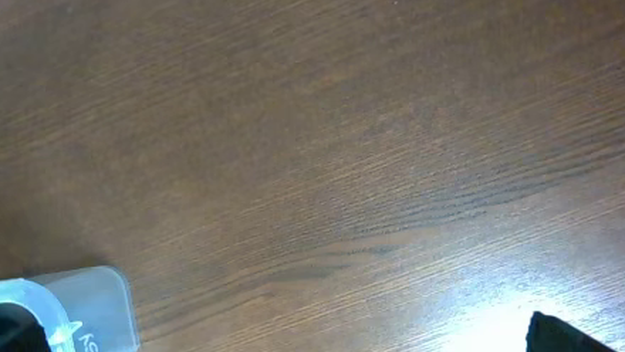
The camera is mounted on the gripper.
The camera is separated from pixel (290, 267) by 35.5 cm.
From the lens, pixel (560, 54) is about 36.1 cm away.
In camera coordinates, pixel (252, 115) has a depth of 35.2 cm.
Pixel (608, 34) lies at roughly 36.2 cm from the camera.
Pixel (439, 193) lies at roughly 35.9 cm from the camera.
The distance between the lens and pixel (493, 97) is 36.0 cm.
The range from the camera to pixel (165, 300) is 35.1 cm.
